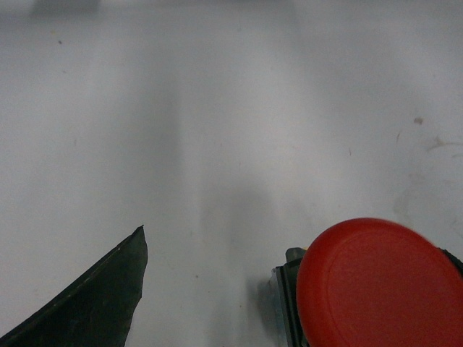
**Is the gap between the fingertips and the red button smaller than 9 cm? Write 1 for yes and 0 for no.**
1

